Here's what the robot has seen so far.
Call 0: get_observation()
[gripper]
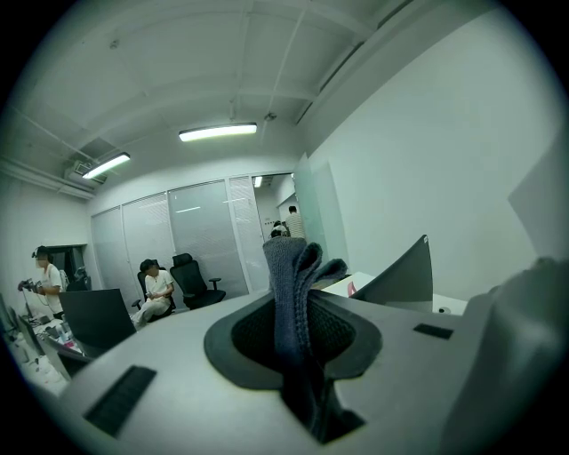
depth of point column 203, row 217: 220 cm
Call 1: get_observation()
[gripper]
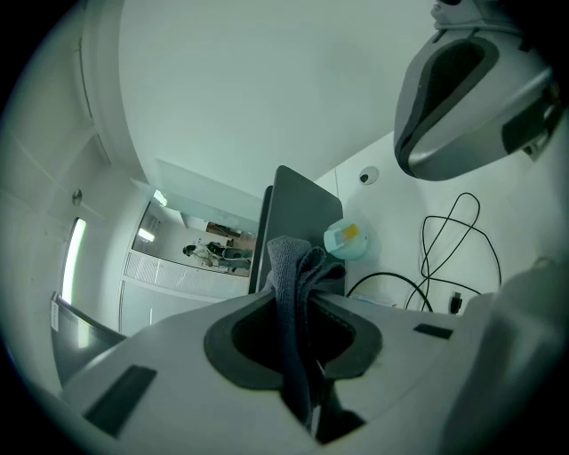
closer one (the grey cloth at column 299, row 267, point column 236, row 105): The grey cloth at column 299, row 267
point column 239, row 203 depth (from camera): 202 cm
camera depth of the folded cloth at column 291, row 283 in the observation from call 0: 9 cm
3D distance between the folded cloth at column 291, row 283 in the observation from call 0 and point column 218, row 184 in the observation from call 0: 269 cm
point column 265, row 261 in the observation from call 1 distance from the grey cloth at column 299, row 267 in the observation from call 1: 12 cm
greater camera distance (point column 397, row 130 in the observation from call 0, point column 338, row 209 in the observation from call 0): Point column 338, row 209 in the observation from call 0
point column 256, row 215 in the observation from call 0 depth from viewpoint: 249 cm
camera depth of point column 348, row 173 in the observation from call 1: 44 cm
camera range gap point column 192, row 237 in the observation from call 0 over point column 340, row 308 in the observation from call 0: 206 cm
